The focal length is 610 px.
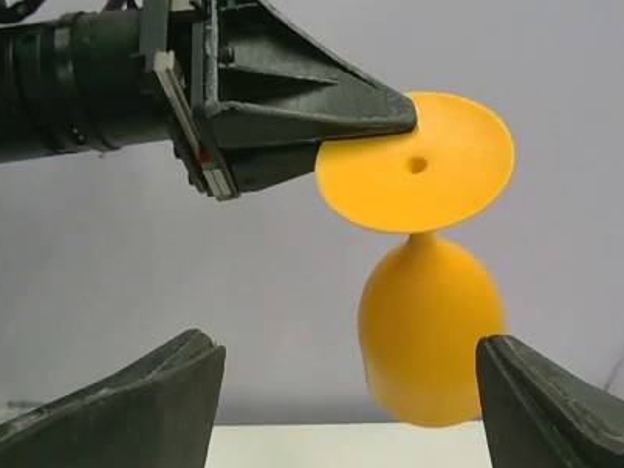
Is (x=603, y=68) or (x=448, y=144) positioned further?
(x=603, y=68)

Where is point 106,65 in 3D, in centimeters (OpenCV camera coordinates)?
(-8.1, -6.6, 25.0)

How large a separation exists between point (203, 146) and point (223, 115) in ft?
0.071

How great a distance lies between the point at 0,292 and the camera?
65.7 centimetres

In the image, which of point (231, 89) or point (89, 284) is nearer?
point (231, 89)

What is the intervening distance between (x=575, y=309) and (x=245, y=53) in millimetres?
697

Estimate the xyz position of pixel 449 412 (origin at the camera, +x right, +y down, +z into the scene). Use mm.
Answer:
(63, 81, 269)

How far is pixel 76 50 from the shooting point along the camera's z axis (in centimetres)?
25.1

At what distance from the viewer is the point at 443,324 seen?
251 mm

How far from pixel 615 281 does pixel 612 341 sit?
113mm

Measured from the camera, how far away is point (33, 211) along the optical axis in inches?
24.41

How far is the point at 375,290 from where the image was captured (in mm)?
268

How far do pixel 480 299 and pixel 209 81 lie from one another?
0.141 metres

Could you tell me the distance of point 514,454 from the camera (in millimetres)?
112

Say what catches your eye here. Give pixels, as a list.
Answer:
- orange wine glass [428,318]

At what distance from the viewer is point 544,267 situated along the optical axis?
0.761 m

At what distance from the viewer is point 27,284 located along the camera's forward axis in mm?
657
